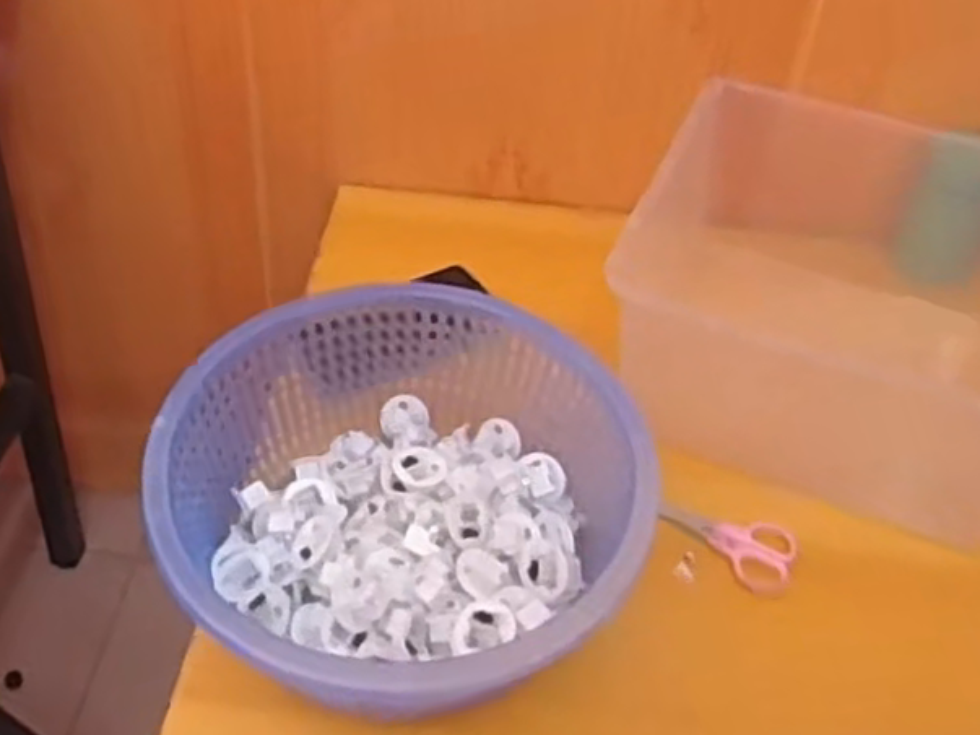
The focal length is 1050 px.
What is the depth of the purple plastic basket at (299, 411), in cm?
61.6
